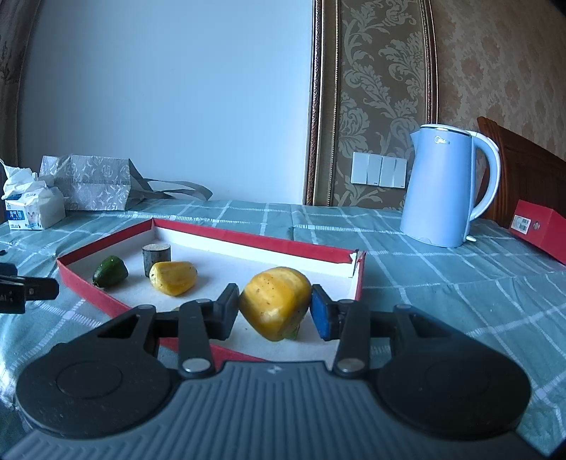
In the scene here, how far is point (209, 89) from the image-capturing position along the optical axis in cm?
69.7

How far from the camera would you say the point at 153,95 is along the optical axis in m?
0.70

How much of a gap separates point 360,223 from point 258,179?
1.156ft

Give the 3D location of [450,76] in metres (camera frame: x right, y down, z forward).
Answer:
(0.622, -0.522, 0.660)

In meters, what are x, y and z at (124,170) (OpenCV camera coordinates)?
(-0.325, -0.120, 0.504)

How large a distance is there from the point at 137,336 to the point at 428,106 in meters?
0.87

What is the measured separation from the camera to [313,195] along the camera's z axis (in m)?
0.73

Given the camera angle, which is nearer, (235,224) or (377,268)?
(377,268)

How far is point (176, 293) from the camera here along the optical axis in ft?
0.83

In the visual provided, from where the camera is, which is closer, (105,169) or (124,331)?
(124,331)

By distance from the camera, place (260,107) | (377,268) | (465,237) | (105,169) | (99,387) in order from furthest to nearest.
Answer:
(260,107), (105,169), (465,237), (377,268), (99,387)

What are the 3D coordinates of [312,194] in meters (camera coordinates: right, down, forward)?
(0.108, -0.086, 0.725)

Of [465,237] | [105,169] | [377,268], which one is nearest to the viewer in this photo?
[377,268]

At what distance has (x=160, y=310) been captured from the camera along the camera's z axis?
0.754 feet

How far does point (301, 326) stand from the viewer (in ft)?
0.73

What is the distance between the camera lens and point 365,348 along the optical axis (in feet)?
0.21

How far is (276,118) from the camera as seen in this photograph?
71.5cm

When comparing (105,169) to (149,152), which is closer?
(105,169)

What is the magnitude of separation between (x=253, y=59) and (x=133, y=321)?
78.4 centimetres

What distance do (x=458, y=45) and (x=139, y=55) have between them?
1.14 m

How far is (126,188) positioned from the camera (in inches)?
20.45

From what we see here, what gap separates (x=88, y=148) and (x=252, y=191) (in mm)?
628

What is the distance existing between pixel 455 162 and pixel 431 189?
0.07 meters
